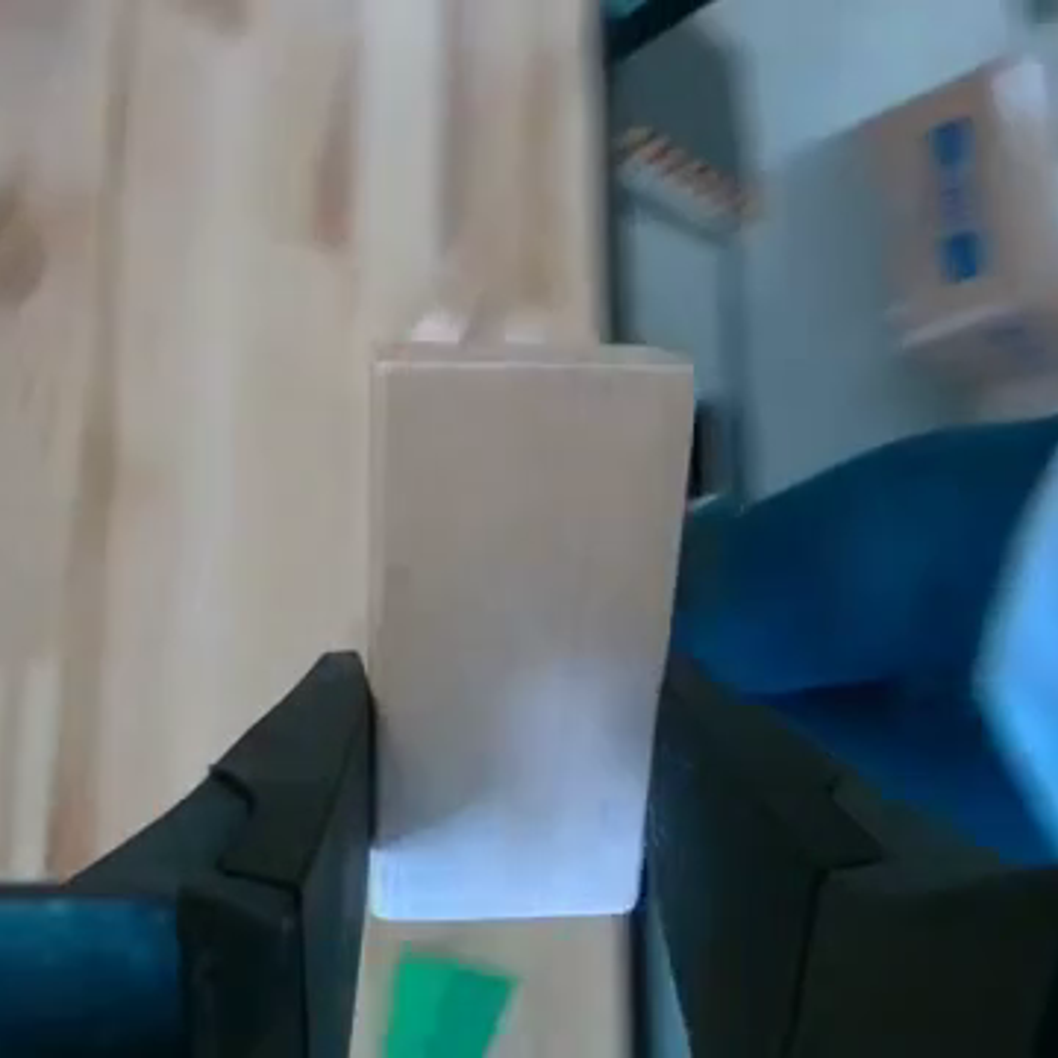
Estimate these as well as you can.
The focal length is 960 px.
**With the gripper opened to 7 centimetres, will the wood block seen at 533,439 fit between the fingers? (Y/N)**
Y

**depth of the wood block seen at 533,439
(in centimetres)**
9.3 centimetres

